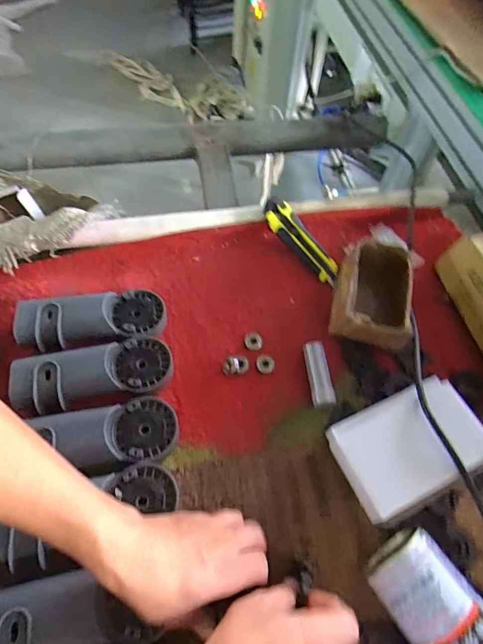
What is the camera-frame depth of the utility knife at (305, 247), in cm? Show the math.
Edges: (267, 201), (333, 284)
Real size across the line of sight ≈ 15.0 cm
Apparent size = sqrt((333 - 267)^2 + (284 - 201)^2) = 106 px
Focal length ≈ 380 px
Depth = focal length * real size / apparent size = 380 * 15.0 / 106 = 53.8 cm
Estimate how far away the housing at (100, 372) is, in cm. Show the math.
Edges: (7, 393), (173, 362)
Real size across the line of sight ≈ 18.6 cm
Apparent size = sqrt((173 - 7)^2 + (393 - 362)^2) = 169 px
Depth = focal length * real size / apparent size = 380 * 18.6 / 169 = 41.8 cm
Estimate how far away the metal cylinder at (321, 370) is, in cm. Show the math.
Edges: (312, 341), (325, 406)
Real size across the line of sight ≈ 7.7 cm
Apparent size = sqrt((325 - 312)^2 + (406 - 341)^2) = 66 px
Depth = focal length * real size / apparent size = 380 * 7.7 / 66 = 44.3 cm
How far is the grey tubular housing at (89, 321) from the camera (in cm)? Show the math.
Edges: (12, 328), (166, 313)
Real size across the line of sight ≈ 18.3 cm
Apparent size = sqrt((166 - 12)^2 + (328 - 313)^2) = 155 px
Depth = focal length * real size / apparent size = 380 * 18.3 / 155 = 44.9 cm
